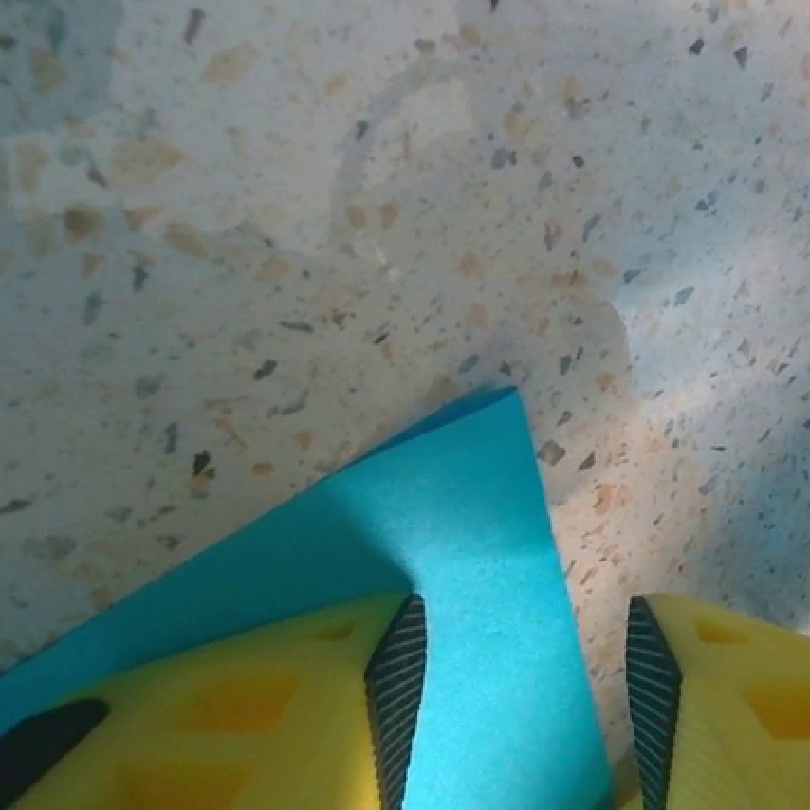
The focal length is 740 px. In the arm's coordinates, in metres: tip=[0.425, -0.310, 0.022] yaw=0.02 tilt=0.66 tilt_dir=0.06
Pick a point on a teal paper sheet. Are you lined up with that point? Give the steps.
Teal paper sheet: pixel (439, 515)
Where the gripper would land if it went straight down: (486, 590)
Gap right in the image: about -0.007 m
Gap up in the image: about 0.016 m
Image right, in the arm's axes = (cos(yaw), sin(yaw)) = (cos(0.02), sin(0.02)) = (1.000, 0.020)
Image up, in the arm's axes = (-sin(yaw), cos(yaw)) = (-0.020, 1.000)
Move = gap right * image right + gap up * image up = -0.007 * (1.000, 0.020) + 0.016 * (-0.020, 1.000) = (-0.007, 0.016) m
New position = tip + move = (0.425, -0.310) + (-0.007, 0.016) = (0.418, -0.294) m
Length of the move = sqrt((-0.007)^2 + 0.016^2) = 0.017 m
Lined up (within 0.02 m)? 0.017 < 0.02, so yes
